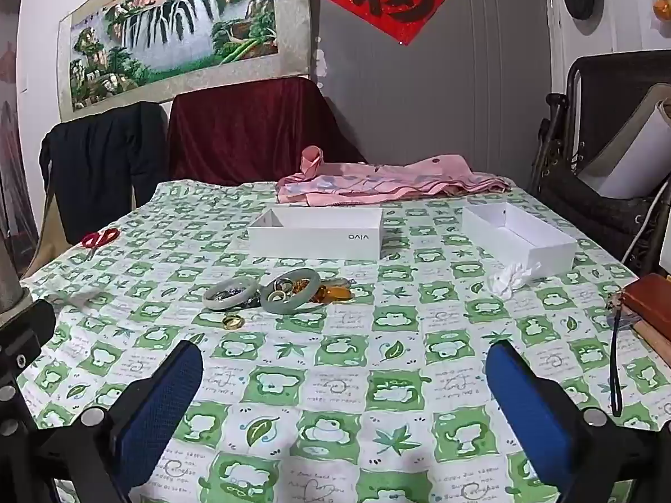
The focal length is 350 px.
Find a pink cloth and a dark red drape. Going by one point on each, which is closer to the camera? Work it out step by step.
Pink cloth: at (397, 185), depth ≈ 72.5 cm
Dark red drape: at (244, 132), depth ≈ 87.5 cm
Depths: 72.5 < 87.5
Closer: pink cloth
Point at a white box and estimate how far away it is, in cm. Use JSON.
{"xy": [504, 241], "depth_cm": 41.8}
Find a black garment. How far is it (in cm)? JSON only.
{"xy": [91, 158], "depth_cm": 94.3}
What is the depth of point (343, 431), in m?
0.211
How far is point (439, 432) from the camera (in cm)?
20.5
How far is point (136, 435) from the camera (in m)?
0.062
